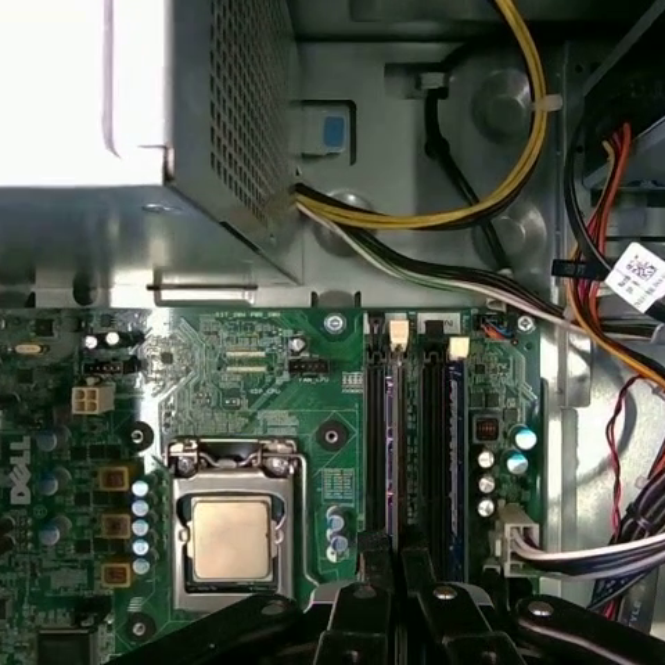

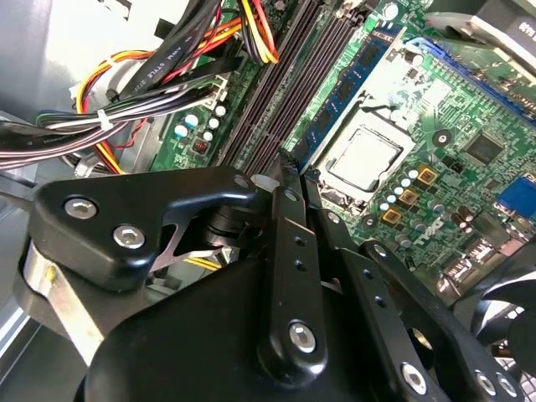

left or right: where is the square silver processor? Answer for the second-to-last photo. left
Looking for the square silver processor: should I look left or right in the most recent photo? right
